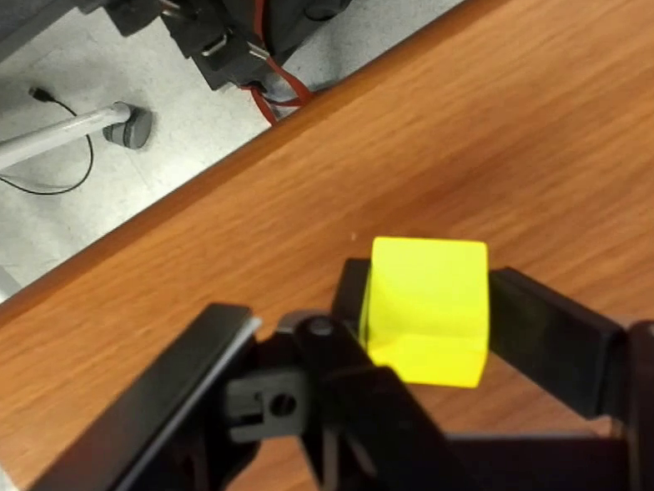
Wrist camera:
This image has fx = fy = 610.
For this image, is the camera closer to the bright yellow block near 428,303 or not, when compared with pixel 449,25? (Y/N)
Y
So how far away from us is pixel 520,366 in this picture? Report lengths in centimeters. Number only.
13.9
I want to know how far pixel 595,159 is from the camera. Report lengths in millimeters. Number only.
173
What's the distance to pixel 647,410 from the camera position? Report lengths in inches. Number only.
3.6
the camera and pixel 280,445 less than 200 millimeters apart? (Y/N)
Y
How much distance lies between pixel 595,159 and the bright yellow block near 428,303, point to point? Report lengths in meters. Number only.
0.070
